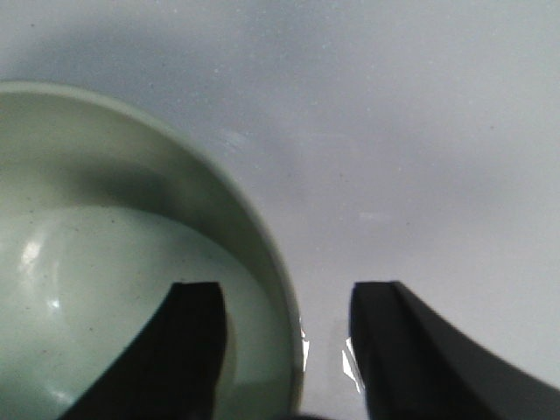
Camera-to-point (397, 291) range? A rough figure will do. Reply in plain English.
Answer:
Measured from the camera, point (397, 291) is 4 inches away.
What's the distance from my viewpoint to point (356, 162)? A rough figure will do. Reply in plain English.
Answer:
Point (356, 162) sits 6 inches from the camera.
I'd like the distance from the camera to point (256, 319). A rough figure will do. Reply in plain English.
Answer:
From the viewpoint of this photo, point (256, 319) is 6 inches away.
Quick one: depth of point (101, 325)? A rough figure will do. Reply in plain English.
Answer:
In this image, the depth of point (101, 325) is roughly 6 inches.
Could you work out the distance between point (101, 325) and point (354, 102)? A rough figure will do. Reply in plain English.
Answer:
The distance from point (101, 325) to point (354, 102) is 5 inches.
